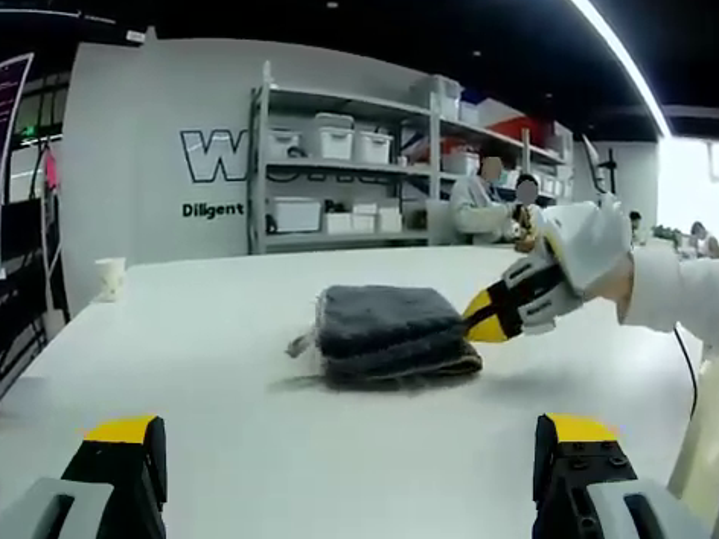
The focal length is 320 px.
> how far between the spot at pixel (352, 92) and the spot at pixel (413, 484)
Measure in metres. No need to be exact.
3.3 meters.
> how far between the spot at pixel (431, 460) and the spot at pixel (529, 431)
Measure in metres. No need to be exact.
0.1 meters.
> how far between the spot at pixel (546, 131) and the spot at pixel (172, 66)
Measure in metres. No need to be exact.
5.4 meters.
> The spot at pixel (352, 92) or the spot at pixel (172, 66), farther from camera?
The spot at pixel (352, 92).
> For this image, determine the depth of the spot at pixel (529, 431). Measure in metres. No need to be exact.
0.2 meters.
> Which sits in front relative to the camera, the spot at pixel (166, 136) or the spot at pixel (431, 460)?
The spot at pixel (431, 460).
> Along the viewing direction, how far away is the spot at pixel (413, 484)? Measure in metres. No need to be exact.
0.2 meters.
